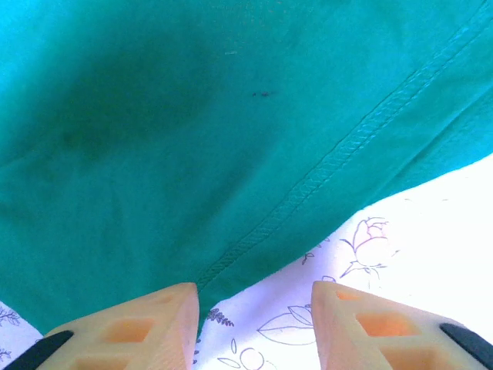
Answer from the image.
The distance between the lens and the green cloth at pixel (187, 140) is 12.6 centimeters.
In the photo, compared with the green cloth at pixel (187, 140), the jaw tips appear lower.
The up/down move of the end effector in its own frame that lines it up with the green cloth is 3.4 centimeters up.
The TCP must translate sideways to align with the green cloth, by 2.8 centimeters to the left.
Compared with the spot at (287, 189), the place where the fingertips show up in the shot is lower.
